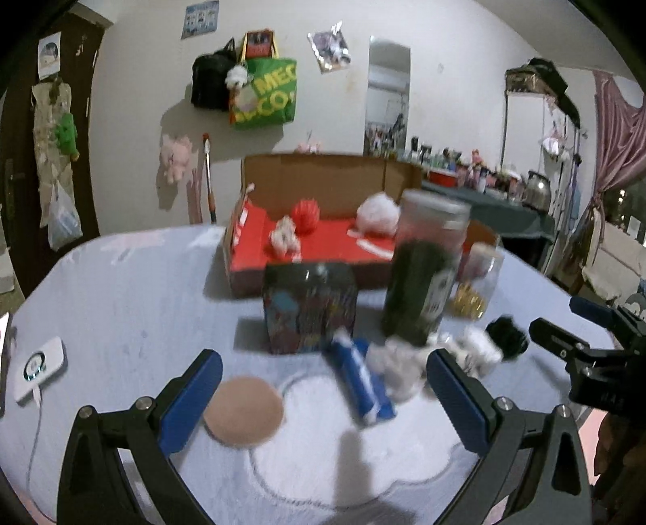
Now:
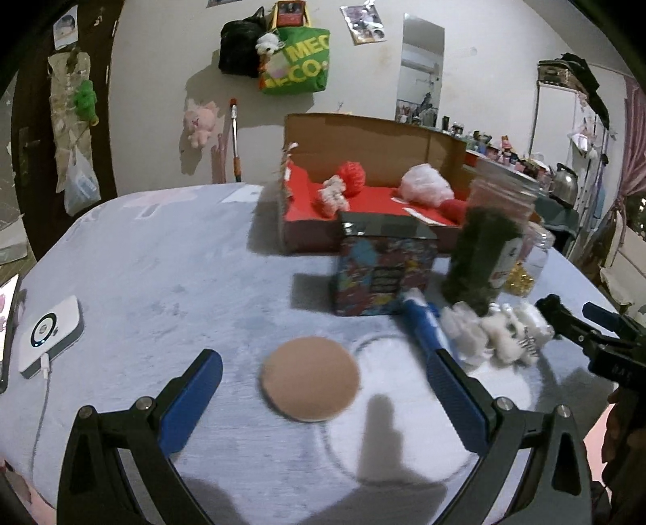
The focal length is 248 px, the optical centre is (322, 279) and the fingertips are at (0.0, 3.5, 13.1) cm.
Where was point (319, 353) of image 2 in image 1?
[251, 391]
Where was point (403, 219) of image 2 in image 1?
[323, 266]
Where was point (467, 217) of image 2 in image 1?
[396, 253]
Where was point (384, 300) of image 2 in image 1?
[314, 340]
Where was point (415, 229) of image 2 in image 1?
[333, 275]
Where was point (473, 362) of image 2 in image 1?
[401, 395]
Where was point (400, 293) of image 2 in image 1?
[328, 333]
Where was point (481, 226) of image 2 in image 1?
[409, 262]
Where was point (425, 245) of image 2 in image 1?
[343, 289]
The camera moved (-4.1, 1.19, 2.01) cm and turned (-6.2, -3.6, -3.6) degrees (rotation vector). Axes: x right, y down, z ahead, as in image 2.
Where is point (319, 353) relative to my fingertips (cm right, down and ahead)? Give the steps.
Same point in image 1: (251, 391)
Lens distortion: too large to triangulate
Estimated depth: about 14.3 cm
Right of the camera = (x - centre x) * depth / focal length = (319 - 322) * 14.3 / 248 = -0.2 cm
Down from the camera = (y - centre y) * depth / focal length = (353 - 279) * 14.3 / 248 = 4.3 cm
Offset = (right, down, depth) - fingertips = (-0.2, 4.3, 14.3) - (0.0, 3.5, 13.1) = (-0.2, 0.8, 1.2) cm
Between the fingers? maybe
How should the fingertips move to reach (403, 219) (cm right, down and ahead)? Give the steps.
Same point in image 1: (323, 266)
Lens distortion: too large to triangulate
Estimated depth: about 16.9 cm
Right of the camera: about 5.8 cm
Down from the camera: about -4.4 cm
Offset = (right, down, depth) - fingertips = (5.8, -4.4, 16.9) - (0.0, 3.5, 13.1) = (5.8, -7.9, 3.8) cm
Between the fingers? no
